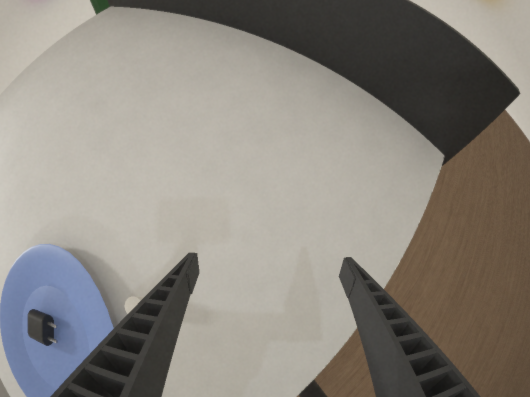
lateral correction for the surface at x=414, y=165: Right
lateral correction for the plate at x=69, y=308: Left
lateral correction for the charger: Left
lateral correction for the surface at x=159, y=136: Left
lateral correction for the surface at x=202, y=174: Left
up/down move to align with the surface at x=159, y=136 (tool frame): Up: 7.1 cm
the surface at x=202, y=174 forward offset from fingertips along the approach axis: 12.7 cm
